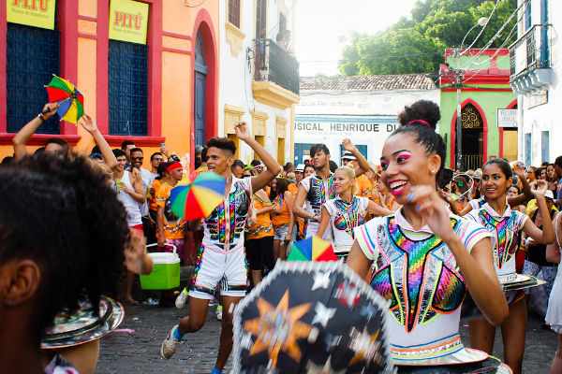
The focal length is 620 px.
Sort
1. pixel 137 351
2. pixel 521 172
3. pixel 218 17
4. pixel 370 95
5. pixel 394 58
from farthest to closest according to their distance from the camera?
1. pixel 394 58
2. pixel 370 95
3. pixel 218 17
4. pixel 521 172
5. pixel 137 351

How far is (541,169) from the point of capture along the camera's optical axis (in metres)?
12.4

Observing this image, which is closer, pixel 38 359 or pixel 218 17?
pixel 38 359

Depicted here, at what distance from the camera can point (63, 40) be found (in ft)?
37.2

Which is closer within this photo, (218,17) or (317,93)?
(218,17)

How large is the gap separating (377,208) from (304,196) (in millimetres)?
1515

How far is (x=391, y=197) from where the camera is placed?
972 cm

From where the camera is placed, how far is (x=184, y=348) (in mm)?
6652

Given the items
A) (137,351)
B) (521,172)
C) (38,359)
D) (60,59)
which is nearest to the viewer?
(38,359)

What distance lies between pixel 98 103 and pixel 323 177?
5.30 metres

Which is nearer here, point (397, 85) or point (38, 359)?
point (38, 359)

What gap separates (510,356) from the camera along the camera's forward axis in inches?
197

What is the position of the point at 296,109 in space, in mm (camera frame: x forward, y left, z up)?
(39875, -991, 4956)

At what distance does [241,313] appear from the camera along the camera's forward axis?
6.77 feet

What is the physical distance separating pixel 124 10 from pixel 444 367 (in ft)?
38.3

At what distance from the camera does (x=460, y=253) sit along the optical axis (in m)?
2.35

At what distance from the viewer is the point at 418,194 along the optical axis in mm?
2250

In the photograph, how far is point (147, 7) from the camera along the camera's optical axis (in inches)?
524

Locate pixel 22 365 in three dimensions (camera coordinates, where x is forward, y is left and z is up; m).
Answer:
(1.38, 0.57, -0.40)

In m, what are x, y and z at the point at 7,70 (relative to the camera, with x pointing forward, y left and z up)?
(10.44, 4.58, 1.96)

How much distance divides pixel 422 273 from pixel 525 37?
21520 mm

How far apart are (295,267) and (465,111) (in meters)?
37.7

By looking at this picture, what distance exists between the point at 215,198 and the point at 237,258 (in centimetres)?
121
